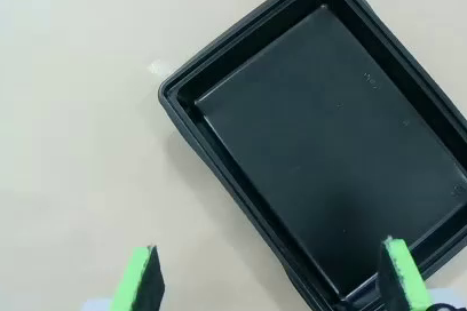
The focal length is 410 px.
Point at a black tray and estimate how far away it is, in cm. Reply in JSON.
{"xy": [324, 129], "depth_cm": 26.4}
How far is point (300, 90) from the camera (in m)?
0.27
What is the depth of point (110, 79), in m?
0.29
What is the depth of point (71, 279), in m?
0.27
